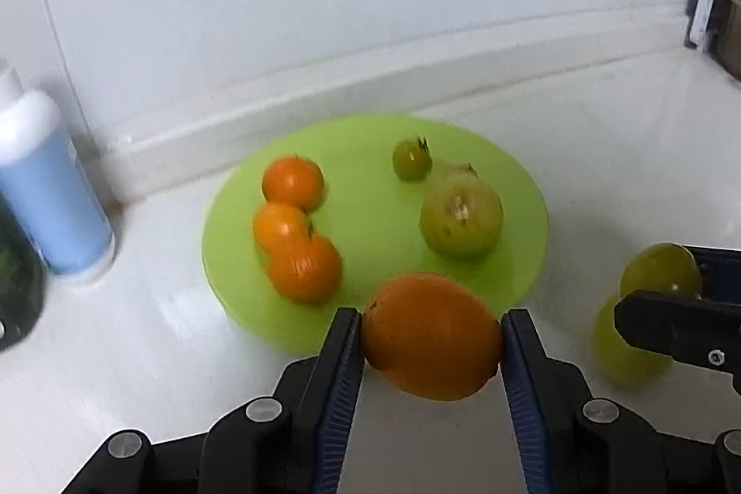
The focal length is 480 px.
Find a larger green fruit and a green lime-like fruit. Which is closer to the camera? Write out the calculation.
Larger green fruit: at (460, 217), depth ~ 26.0 cm
Green lime-like fruit: at (628, 365), depth ~ 20.4 cm
Comparison: 20.4 < 26.0
Closer to the camera: green lime-like fruit
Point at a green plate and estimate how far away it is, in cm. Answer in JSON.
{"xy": [369, 210], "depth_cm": 32.1}
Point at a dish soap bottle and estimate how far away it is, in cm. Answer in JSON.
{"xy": [25, 140], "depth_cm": 19.3}
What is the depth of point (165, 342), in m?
0.239
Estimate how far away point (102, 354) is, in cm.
22.7
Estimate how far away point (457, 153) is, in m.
0.353
